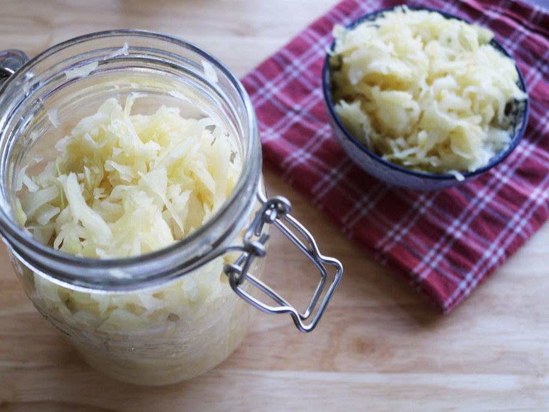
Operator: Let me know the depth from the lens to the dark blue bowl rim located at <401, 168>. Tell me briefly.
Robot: It's about 35.9 cm away.
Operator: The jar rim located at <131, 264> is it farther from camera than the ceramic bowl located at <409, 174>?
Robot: No.
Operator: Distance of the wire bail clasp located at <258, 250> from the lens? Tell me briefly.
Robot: 24.6 cm from the camera.
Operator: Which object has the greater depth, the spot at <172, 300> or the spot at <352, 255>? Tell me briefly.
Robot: the spot at <352, 255>
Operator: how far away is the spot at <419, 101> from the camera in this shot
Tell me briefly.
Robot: The camera is 38.6 cm from the spot at <419, 101>.
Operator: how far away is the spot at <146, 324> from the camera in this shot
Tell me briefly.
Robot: It's 26.4 cm away.
